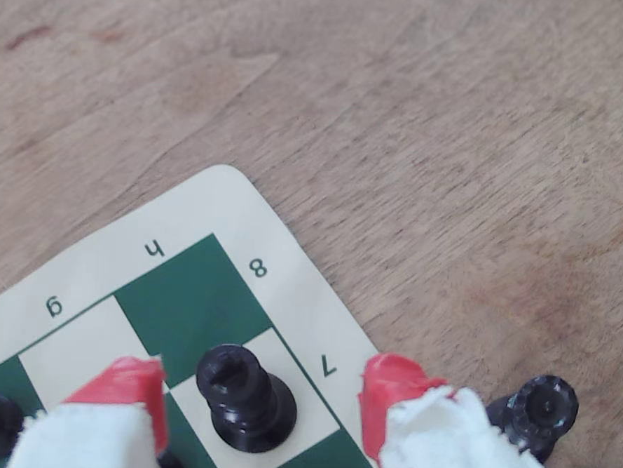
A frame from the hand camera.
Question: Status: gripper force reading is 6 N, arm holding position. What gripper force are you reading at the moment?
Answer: My gripper force reading is 6 N.

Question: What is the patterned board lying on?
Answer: A wooden surface

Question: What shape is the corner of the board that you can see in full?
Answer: The corner of the board is rounded.

Question: farther from camera: the spot at [537, 410] or the spot at [305, 32]?
Answer: The spot at [305, 32] sits farther back.

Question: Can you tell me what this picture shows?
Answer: It shows red-and-white gripper fingertips over the corner of a green-and-cream chessboard on a wooden surface, with black chess pieces on and beside the board.

